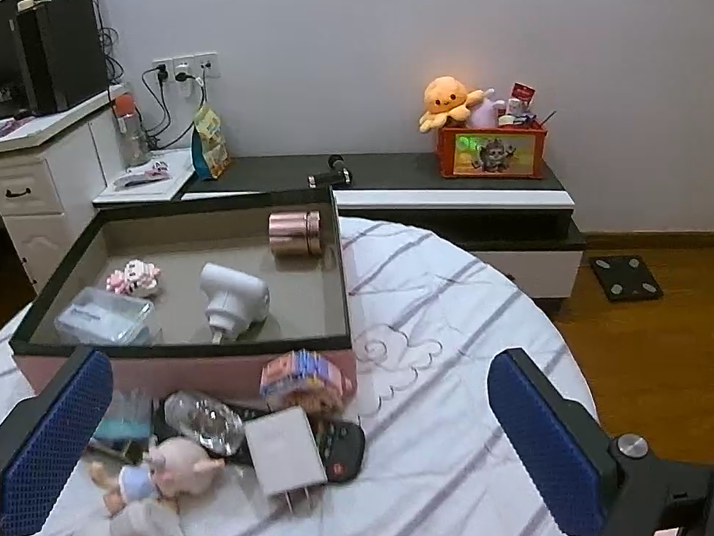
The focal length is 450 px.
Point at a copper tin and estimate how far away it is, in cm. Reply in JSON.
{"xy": [296, 234], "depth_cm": 45.8}
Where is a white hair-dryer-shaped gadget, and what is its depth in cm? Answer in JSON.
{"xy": [233, 301], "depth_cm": 35.6}
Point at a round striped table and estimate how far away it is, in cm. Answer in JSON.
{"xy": [453, 491], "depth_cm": 22.8}
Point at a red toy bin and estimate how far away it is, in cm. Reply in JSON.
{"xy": [489, 152], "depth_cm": 121.5}
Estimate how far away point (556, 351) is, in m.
0.310
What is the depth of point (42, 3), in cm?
109.8
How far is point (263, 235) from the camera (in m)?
0.505
